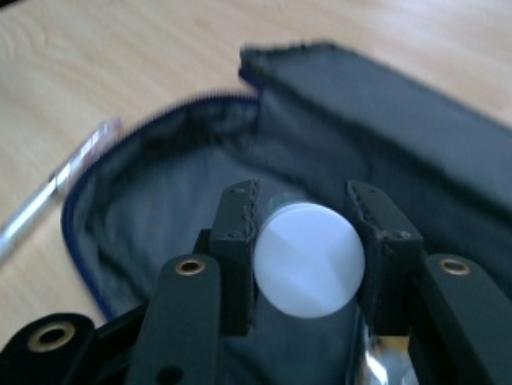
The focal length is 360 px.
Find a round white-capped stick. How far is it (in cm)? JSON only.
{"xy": [308, 248], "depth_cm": 8.5}
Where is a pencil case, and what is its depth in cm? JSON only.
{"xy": [336, 121], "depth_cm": 16.8}
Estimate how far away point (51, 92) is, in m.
0.26
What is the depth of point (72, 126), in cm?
24.0
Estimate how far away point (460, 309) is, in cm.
5.9
